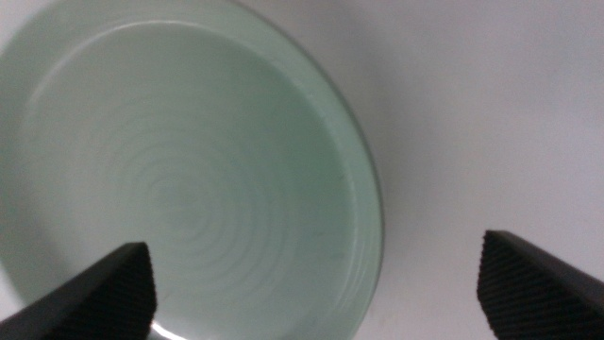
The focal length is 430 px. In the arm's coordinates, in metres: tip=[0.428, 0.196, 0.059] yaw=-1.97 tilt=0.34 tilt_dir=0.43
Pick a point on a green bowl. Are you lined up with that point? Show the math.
Green bowl: pixel (183, 146)
Going straight down, the gripper lands at: (353, 232)
Offset right in the picture: about -0.075 m
Offset up in the picture: about 0.034 m
Picture right, in the arm's axes = (cos(yaw), sin(yaw)) = (cos(-1.97), sin(-1.97)) = (-0.389, -0.921)
Picture up, in the arm's axes = (-sin(yaw), cos(yaw)) = (0.921, -0.389)
Move = offset right * picture right + offset up * picture up = -0.075 * (-0.389, -0.921) + 0.034 * (0.921, -0.389) = (0.060, 0.056) m
Goal = tip + move = (0.428, 0.196) + (0.060, 0.056) = (0.488, 0.252) m
Distance to move = sqrt(0.060^2 + 0.056^2) = 0.082 m
Lined up (within 0.02 m)? 0.082 >= 0.02, so no
